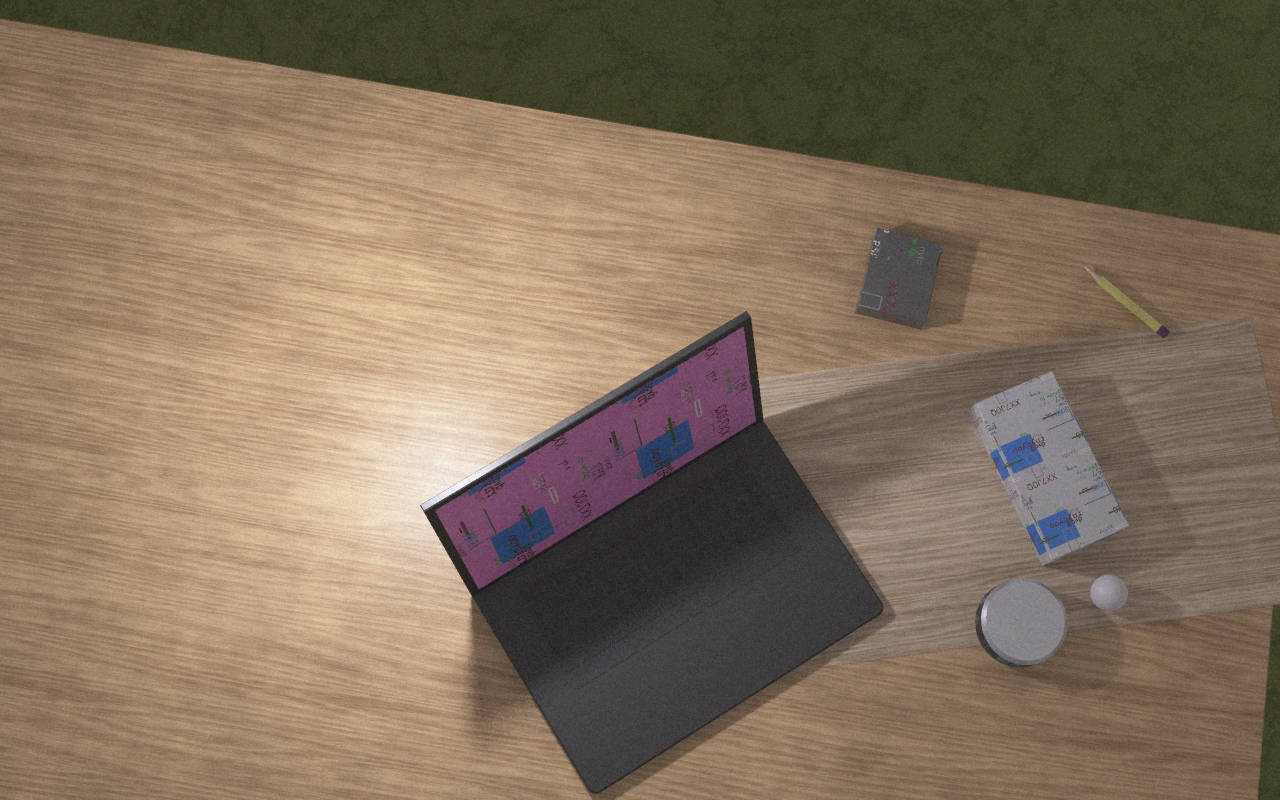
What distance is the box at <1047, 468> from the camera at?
roughly 170 cm
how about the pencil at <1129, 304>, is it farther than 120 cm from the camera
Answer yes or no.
yes
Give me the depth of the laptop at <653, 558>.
roughly 169 cm
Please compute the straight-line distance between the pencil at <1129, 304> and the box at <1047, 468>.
roughly 21 cm
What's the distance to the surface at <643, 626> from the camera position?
roughly 168 cm
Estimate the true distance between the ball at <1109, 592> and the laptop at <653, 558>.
roughly 45 cm
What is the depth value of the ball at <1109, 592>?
roughly 168 cm
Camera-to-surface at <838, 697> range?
roughly 168 cm
